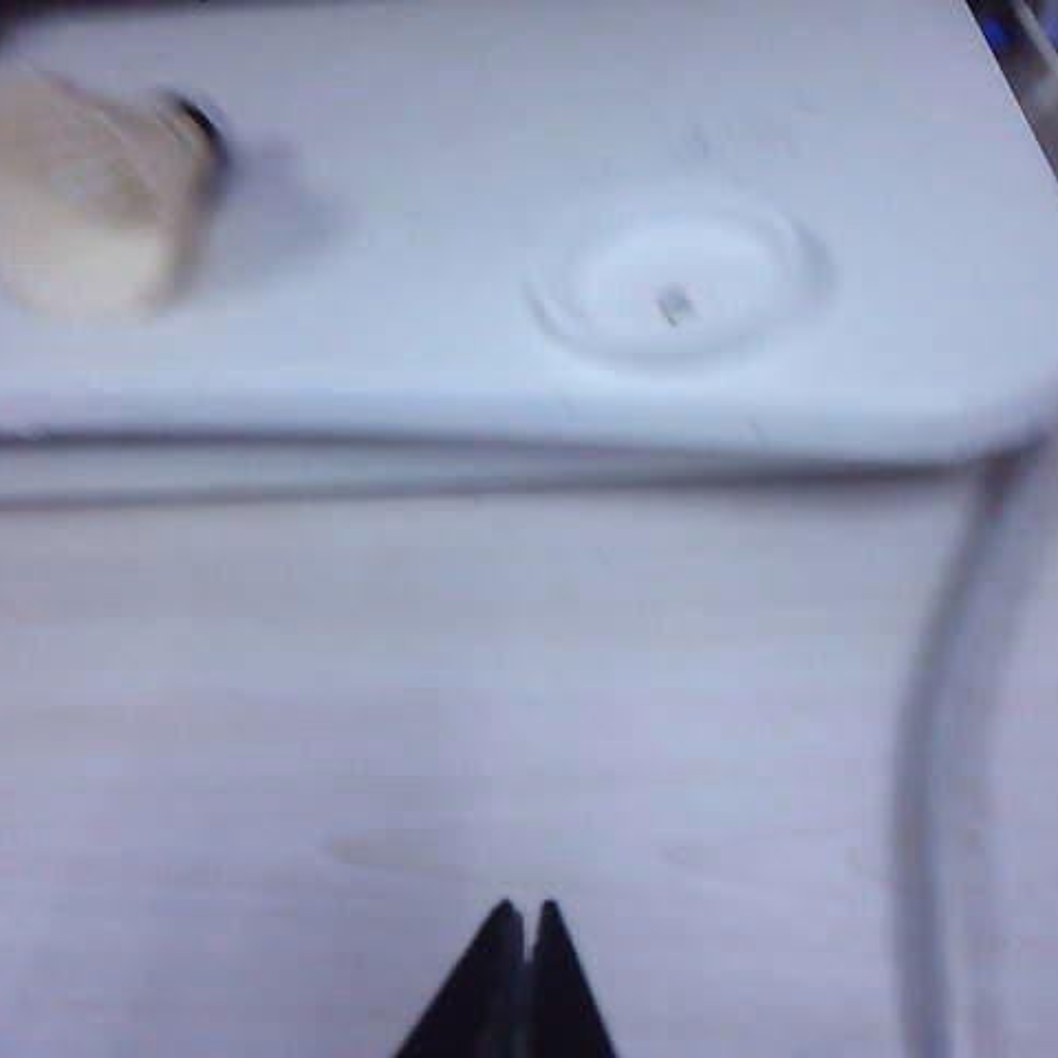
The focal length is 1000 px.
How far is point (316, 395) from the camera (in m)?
0.253
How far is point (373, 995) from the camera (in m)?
0.207
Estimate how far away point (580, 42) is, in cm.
37.3
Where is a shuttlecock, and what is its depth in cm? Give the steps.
Pixel: (71, 199)
Endpoints: (41, 308), (87, 88)
Size in the image = sqrt((87 - 41)^2 + (308 - 88)^2) = 225 px
Actual size: about 6.2 cm
Depth = focal length * actual size / size in the image = 1000 * 6.2 / 225 = 27.6 cm
